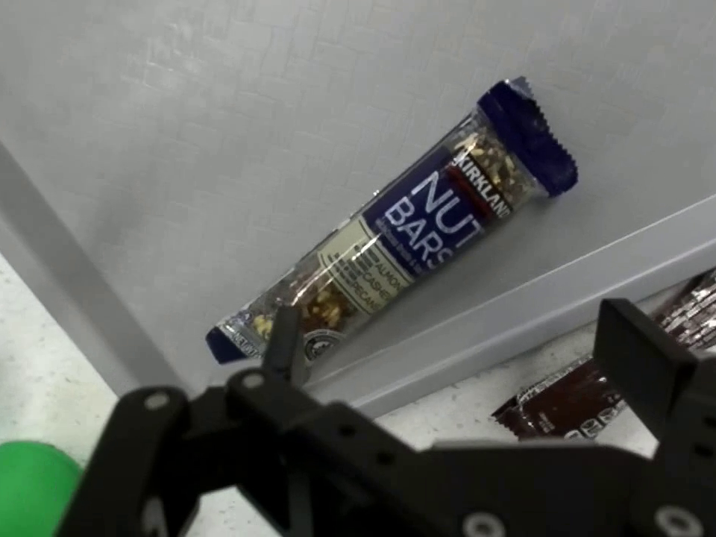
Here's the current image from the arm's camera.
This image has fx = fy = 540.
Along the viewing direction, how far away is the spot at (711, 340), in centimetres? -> 21.5 centimeters
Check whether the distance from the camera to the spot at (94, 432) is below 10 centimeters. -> no
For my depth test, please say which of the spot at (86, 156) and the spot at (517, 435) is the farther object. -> the spot at (517, 435)
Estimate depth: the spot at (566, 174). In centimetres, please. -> 19.5 centimeters
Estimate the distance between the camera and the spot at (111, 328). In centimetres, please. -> 22.6 centimeters
